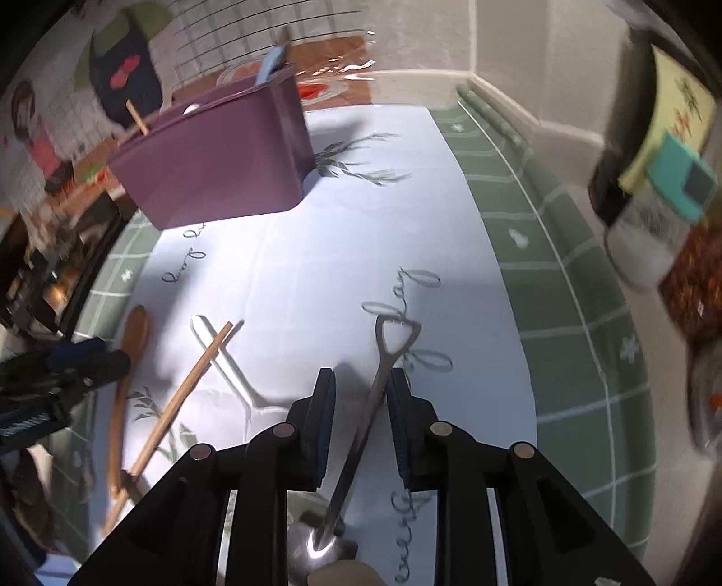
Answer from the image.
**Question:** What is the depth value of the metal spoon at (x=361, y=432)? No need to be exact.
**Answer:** 12 cm, roughly.

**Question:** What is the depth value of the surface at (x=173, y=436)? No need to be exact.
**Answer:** 12 cm, roughly.

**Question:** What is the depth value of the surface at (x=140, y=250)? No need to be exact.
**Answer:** 22 cm, roughly.

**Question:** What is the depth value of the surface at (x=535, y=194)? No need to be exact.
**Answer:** 18 cm, roughly.

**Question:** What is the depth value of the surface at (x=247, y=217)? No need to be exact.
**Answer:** 22 cm, roughly.

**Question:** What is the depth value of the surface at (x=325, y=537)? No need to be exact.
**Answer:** 9 cm, roughly.

